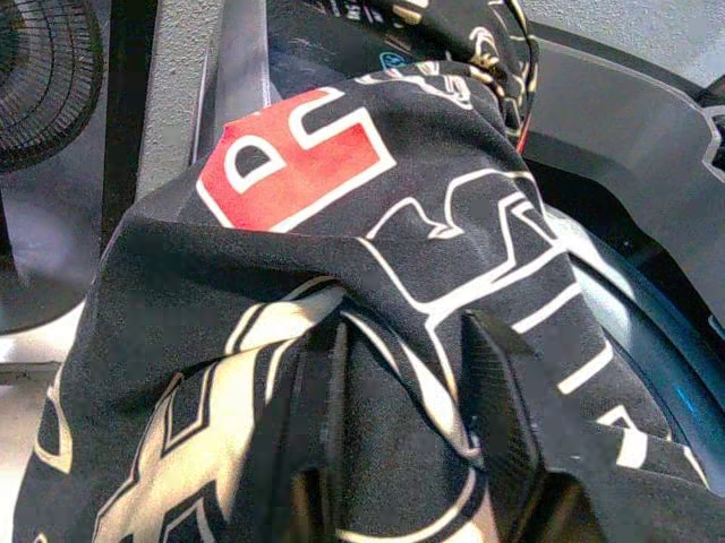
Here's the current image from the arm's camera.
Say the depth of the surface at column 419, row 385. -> 103 mm
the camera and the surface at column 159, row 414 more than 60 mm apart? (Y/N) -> Y
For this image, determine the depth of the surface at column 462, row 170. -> 144 mm
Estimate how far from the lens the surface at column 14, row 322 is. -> 680 mm
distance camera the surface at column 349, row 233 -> 131 mm
